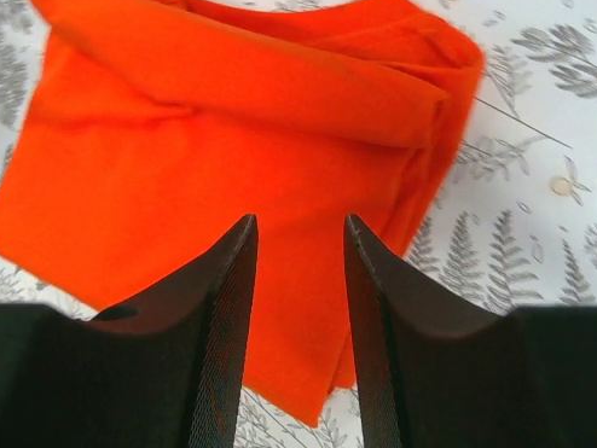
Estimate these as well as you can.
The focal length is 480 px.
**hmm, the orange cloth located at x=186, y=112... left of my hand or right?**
Left.

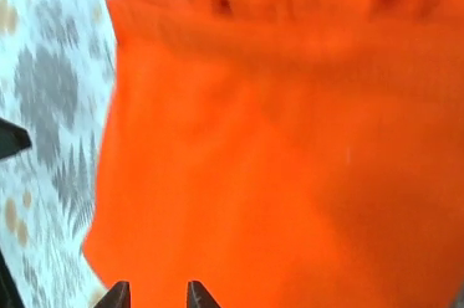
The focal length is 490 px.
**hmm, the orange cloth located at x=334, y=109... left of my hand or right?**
Right.

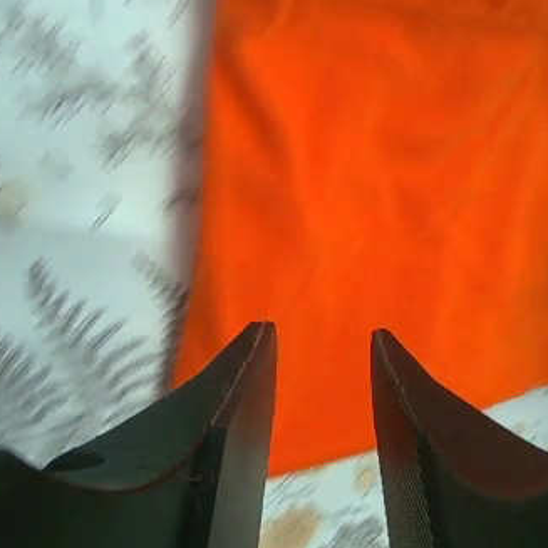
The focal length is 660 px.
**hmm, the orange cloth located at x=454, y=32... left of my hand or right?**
Right.

